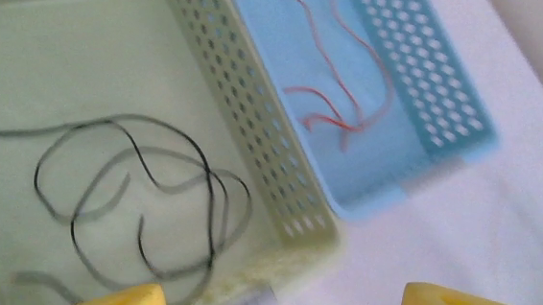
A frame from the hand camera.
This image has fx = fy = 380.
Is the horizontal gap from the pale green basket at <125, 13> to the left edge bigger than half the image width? no
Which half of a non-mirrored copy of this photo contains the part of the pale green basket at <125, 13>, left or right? left
